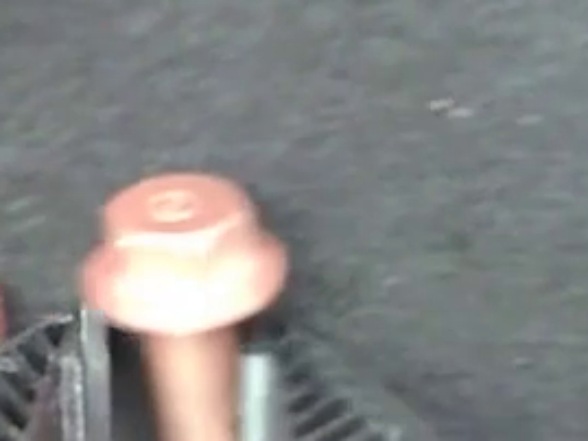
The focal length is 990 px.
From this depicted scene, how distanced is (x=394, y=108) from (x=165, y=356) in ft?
0.12

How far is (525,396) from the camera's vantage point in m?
0.13

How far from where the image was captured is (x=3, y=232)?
0.11 meters

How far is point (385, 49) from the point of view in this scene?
0.360ft

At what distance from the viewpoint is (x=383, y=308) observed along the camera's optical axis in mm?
123

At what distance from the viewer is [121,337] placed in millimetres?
118

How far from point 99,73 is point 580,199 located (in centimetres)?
5.7

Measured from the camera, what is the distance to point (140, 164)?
0.11 meters

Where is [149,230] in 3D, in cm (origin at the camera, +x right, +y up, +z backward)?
(-1.5, -0.1, -10.4)

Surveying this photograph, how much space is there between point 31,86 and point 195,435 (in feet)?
0.14

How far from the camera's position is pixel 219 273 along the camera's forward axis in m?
0.10

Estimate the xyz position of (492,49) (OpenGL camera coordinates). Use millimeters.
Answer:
(22, 19, -111)

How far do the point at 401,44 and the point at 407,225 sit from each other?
2.2 centimetres

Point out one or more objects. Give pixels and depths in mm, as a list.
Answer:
- black cloth (560, 12): 110 mm
- copper flange bolt (182, 278): 102 mm

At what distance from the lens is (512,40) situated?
0.11 meters
